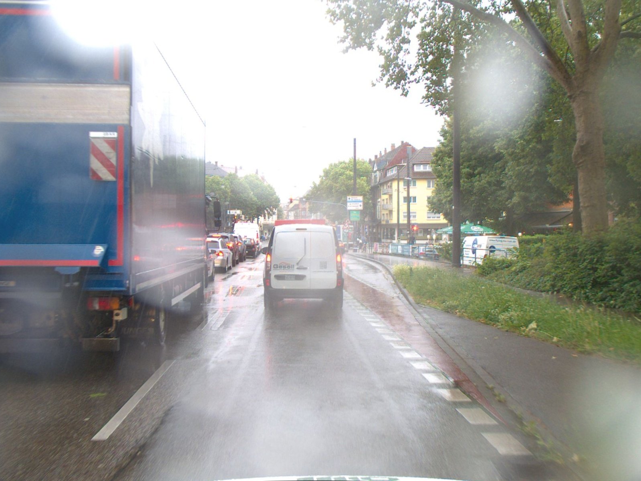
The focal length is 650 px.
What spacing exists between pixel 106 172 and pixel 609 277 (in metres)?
11.5

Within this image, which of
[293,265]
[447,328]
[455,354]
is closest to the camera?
[455,354]

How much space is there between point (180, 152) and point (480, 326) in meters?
6.48

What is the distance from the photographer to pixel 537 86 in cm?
2055

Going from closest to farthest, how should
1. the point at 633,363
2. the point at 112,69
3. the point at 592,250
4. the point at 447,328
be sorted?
1. the point at 112,69
2. the point at 633,363
3. the point at 447,328
4. the point at 592,250

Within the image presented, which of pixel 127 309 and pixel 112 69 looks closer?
pixel 112 69

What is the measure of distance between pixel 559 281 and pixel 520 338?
7.23m

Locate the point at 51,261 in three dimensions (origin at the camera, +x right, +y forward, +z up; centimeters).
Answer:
(-268, 641, -20)

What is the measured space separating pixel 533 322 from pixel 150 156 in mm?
6779

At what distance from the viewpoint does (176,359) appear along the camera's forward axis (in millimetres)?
6567

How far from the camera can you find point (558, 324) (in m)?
9.69

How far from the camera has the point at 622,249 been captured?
1327 cm

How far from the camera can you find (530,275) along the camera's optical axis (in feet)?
64.4

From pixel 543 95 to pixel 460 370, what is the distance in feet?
54.8

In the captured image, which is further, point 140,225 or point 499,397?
point 140,225

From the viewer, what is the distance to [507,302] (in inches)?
481

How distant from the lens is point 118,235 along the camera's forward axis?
6.50 meters

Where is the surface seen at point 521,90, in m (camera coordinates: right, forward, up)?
(6.72, 21.66, 4.78)

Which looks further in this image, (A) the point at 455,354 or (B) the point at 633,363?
(A) the point at 455,354

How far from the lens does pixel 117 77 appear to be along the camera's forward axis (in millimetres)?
6578

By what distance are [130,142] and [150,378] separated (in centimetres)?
227

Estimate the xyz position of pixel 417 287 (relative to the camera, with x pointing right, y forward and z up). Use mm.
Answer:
(2583, 17270, -1207)

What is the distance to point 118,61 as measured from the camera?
21.6ft
